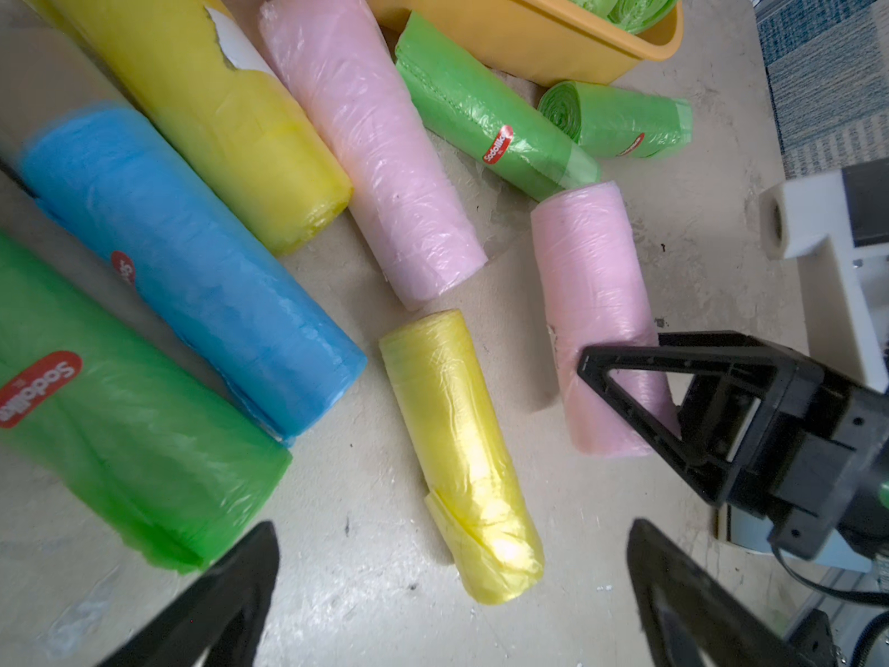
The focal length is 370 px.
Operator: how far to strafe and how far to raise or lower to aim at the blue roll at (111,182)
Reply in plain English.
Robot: For the TCP to aim directly at the blue roll at (111,182), the required in-plane correction is 10.9 centimetres left and 7.2 centimetres up.
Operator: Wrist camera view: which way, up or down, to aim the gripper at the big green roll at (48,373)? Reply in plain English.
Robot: In the wrist camera image, pointing straight at the big green roll at (48,373) requires the gripper to move up.
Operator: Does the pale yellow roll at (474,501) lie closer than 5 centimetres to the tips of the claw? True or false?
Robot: false
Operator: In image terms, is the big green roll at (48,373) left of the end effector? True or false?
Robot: true
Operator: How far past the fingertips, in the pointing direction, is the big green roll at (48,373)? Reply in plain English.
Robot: In the gripper's forward direction, the gap from the tips to the big green roll at (48,373) measures 2.7 centimetres.
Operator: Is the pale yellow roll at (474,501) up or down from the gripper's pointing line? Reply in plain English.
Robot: For pointing at the pale yellow roll at (474,501), the required vertical shift in the gripper's own frame is down.
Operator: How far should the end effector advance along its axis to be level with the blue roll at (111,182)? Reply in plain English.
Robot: The approach-axis offset between the TCP and the blue roll at (111,182) is 6.2 centimetres.
